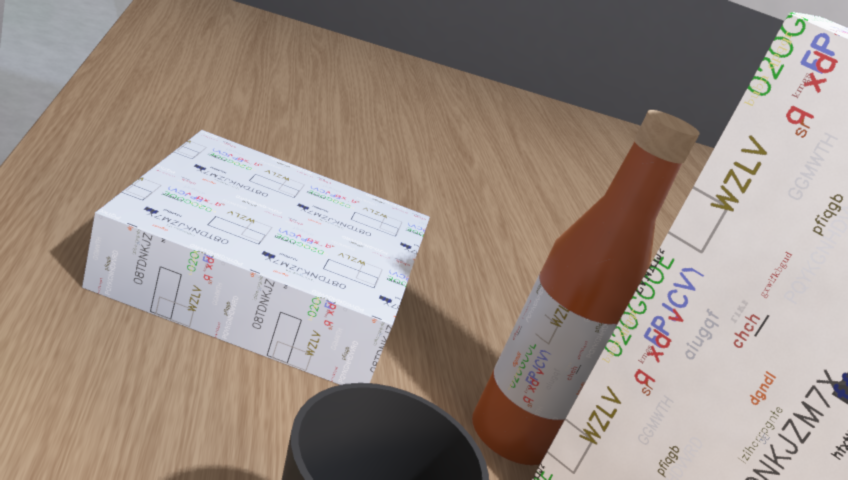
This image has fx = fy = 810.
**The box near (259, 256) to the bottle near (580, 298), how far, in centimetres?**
Best guess: 20.1 cm.

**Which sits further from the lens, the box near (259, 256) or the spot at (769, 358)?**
The box near (259, 256), by depth.

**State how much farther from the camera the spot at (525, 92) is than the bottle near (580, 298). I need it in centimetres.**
83.9 cm behind.

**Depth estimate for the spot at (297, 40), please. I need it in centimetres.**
It's 113.0 cm away.

